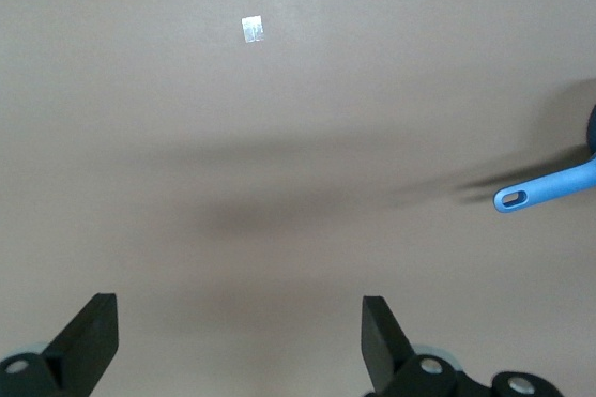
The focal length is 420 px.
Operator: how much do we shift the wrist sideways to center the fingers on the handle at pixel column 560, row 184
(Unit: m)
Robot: Right by 0.334 m.
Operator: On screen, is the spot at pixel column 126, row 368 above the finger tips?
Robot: No.
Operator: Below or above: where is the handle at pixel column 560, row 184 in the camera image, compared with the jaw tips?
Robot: Above.
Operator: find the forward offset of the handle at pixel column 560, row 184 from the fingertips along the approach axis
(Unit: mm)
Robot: 293 mm.
